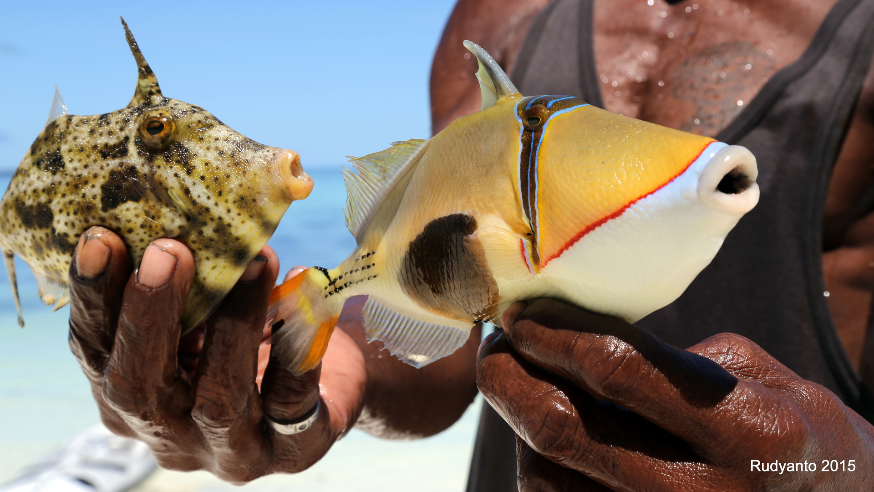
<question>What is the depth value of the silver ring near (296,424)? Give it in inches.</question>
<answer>Roughly 14.0 inches.</answer>
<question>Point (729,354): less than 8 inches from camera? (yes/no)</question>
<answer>no</answer>
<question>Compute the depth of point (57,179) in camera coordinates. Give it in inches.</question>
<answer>Around 11.4 inches.</answer>
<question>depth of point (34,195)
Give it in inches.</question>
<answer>It's 11.5 inches away.</answer>
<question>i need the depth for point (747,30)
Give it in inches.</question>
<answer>Point (747,30) sits about 18.9 inches away.</answer>
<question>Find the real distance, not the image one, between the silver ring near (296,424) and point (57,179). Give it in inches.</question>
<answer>roughly 5.7 inches</answer>
